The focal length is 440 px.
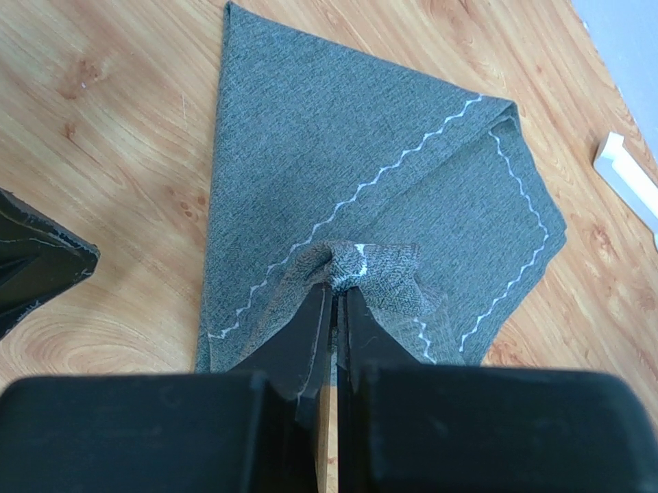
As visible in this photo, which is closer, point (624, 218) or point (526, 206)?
point (526, 206)

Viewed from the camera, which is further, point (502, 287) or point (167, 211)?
point (502, 287)

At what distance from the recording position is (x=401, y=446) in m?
0.031

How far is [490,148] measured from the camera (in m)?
0.389

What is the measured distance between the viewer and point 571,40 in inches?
17.78

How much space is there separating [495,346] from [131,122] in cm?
33.6

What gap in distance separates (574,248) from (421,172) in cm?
21.4

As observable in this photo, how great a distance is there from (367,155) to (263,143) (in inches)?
3.11

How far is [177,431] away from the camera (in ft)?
0.105

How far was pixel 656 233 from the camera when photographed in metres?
0.515

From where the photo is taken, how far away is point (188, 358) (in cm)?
26.5

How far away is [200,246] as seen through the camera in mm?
269

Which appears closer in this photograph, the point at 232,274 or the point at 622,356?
the point at 232,274

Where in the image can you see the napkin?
[332,155]

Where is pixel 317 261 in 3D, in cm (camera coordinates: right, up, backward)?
(-0.4, -0.5, -15.1)

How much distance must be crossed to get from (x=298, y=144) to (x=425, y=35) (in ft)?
0.503

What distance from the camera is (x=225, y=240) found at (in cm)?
27.3

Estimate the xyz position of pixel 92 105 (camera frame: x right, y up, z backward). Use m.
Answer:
(-0.130, 0.078, -0.242)
